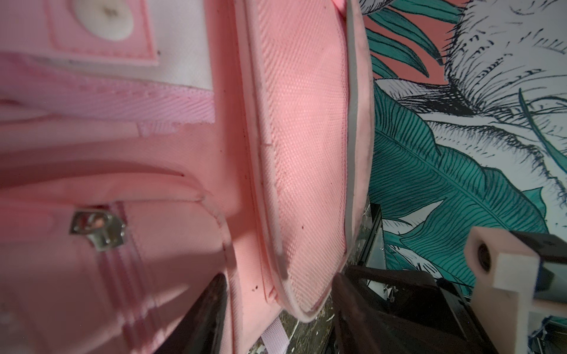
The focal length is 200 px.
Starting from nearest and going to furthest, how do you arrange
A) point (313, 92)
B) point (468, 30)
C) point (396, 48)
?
point (313, 92) → point (468, 30) → point (396, 48)

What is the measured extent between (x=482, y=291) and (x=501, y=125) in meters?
0.428

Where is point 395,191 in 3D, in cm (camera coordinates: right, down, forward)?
(35.2, 5.8, 59.3)

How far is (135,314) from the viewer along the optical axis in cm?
7.1

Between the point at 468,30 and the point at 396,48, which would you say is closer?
the point at 468,30

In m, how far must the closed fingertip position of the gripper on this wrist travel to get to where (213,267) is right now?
0.031

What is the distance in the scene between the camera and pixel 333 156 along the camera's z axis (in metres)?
0.138

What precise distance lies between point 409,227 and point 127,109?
0.741 meters

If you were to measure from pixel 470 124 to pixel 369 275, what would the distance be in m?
0.455

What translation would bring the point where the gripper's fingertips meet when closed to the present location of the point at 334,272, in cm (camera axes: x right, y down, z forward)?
(4.6, 2.5, 6.5)

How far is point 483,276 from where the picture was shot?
138 mm

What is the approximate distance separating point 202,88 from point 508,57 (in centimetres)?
56.7

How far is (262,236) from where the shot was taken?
0.117 meters

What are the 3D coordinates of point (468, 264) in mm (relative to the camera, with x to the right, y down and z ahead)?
(147, 67, 153)

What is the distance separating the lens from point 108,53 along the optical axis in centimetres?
5.4

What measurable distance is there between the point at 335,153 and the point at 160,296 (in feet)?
0.395

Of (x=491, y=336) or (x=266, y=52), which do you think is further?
(x=491, y=336)

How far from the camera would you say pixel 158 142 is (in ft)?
0.237

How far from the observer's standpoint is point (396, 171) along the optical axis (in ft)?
1.860

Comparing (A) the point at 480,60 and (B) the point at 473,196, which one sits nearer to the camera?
(A) the point at 480,60

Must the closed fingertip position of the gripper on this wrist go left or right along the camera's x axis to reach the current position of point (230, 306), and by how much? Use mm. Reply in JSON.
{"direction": "left", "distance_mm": 21}

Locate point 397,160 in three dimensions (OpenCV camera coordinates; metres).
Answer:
(0.333, -0.026, 0.554)

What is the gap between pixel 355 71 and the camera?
143 millimetres

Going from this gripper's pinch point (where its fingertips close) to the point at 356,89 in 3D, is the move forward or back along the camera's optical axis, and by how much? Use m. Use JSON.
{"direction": "forward", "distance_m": 0.052}

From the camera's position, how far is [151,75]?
0.062 meters

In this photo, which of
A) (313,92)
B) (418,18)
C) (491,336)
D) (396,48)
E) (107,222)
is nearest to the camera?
(107,222)
